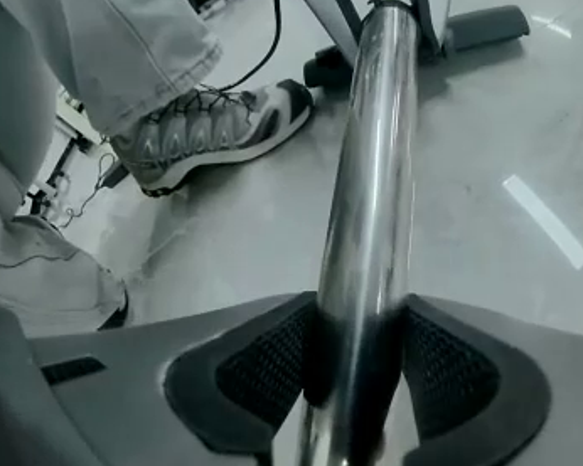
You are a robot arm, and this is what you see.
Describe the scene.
A gripper with dark textured pads holds a shiny metal pole above a pale, glossy floor. On the left, a person in light trousers and a laced sneaker stands nearby, with thin cables behind them. The far end of the pole meets a dark, rounded part near the top of the view.
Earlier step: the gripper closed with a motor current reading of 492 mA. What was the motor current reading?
492 mA
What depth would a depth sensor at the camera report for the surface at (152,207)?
459 mm
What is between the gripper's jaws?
A shiny metal pole
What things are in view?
Metal pole, gripper jaws, sneaker, trouser legs, cables, floor
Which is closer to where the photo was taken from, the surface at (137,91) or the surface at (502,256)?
the surface at (502,256)
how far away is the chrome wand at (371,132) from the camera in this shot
101 mm
